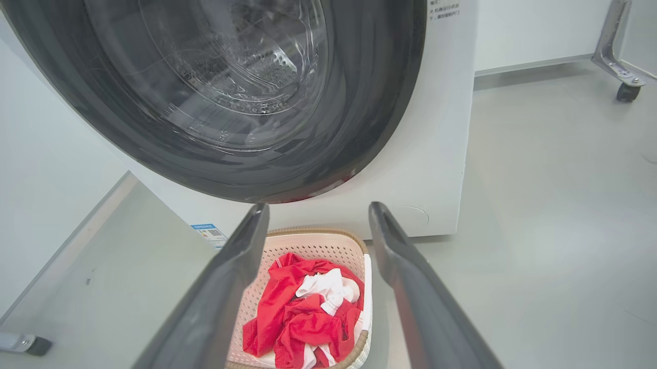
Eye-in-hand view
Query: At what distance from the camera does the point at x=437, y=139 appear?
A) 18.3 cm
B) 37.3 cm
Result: B
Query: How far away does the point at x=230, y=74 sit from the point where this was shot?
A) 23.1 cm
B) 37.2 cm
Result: B
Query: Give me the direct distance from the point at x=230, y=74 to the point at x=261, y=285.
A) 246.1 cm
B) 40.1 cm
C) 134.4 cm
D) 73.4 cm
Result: B
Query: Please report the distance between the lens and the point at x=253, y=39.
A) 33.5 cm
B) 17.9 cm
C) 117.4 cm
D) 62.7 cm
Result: A
